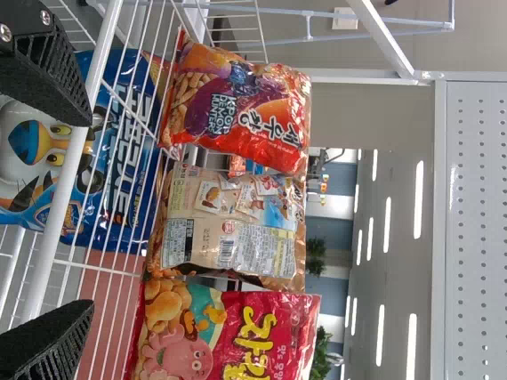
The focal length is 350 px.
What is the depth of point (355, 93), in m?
1.739
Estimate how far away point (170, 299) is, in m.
0.404
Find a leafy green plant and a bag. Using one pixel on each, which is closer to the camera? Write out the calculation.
Leafy green plant: at (317, 373), depth ≈ 730.5 cm
Bag: at (229, 355), depth ≈ 38.5 cm
Depths: 38.5 < 730.5
Closer to the camera: bag
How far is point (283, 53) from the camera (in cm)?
175.1
